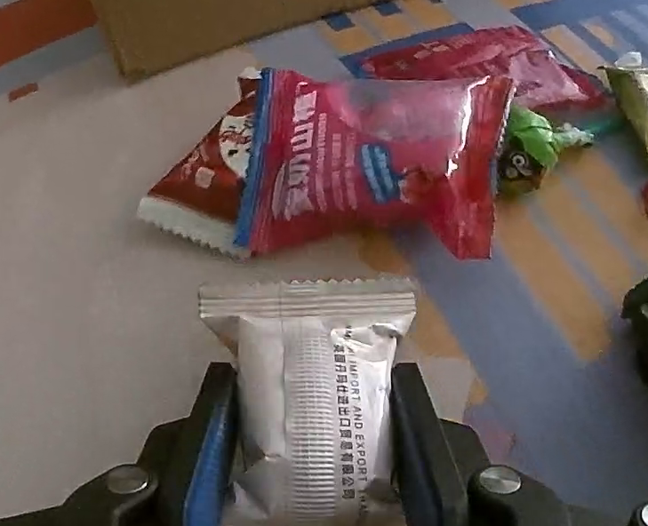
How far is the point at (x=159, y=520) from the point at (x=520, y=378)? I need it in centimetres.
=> About 9.8 centimetres apart.
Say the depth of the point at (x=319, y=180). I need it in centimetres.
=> Approximately 13.8 centimetres.
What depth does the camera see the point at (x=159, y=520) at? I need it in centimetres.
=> The depth is 7.1 centimetres.
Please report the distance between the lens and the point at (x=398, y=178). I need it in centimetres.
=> About 13.2 centimetres from the camera.
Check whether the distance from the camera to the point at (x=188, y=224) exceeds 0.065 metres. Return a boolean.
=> true
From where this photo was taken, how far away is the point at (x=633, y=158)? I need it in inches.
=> Estimated at 6.7 inches.
